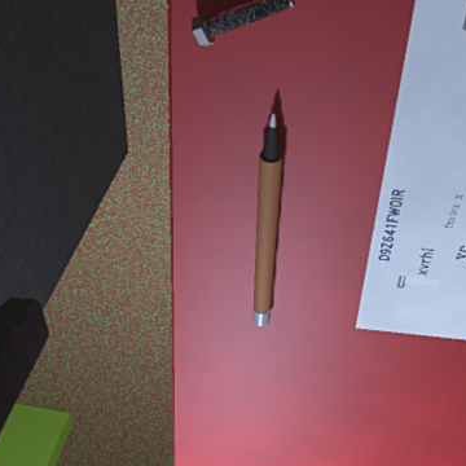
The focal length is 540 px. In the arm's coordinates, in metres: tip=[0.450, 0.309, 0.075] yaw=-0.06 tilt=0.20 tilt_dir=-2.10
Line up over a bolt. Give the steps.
Bolt: at (236, 18)
Spot straight below the gripper: (327, 39)
Offset right in the image ≈ -0.032 m
Offset up in the image ≈ 0.008 m
Image right, in the arm's axes = (cos(yaw), sin(yaw)) = (cos(-0.06), sin(-0.06)) = (0.998, -0.060)
Image up, in the arm's axes = (-sin(yaw), cos(yaw)) = (0.060, 0.998)
Move = offset right × image right + offset up × image up = -0.032 × (0.998, -0.060) + 0.008 × (0.060, 0.998) = (-0.031, 0.010) m
New position = tip + move = (0.450, 0.309) + (-0.031, 0.010) = (0.419, 0.319) m
Distance to move = √((-0.031)² + 0.010²) = 0.033 m
Lined up already (within 0.02 m)? 0.033 ≥ 0.02, so no
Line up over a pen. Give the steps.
Pen: at (267, 223)
Spot straight below the gripper: (327, 39)
Offset right in the image ≈ -0.020 m
Offset up in the image ≈ -0.085 m
Image right, in the arm's axes = (cos(yaw), sin(yaw)) = (cos(-0.06), sin(-0.06)) = (0.998, -0.060)
Image up, in the arm's axes = (-sin(yaw), cos(yaw)) = (0.060, 0.998)
Move = offset right × image right + offset up × image up = -0.020 × (0.998, -0.060) + (-0.085) × (0.060, 0.998) = (-0.025, -0.084) m
New position = tip + move = (0.450, 0.309) + (-0.025, -0.084) = (0.425, 0.225) m
Distance to move = √((-0.025)² + (-0.084)²) = 0.088 m
Lined up already (within 0.02 m)? 0.088 ≥ 0.02, so no
